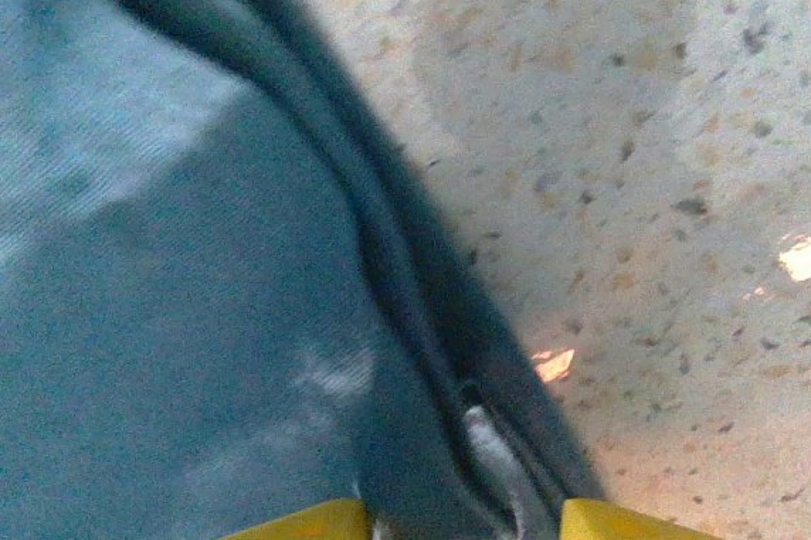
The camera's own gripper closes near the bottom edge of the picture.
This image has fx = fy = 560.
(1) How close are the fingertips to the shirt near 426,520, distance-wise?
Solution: 0.007 m
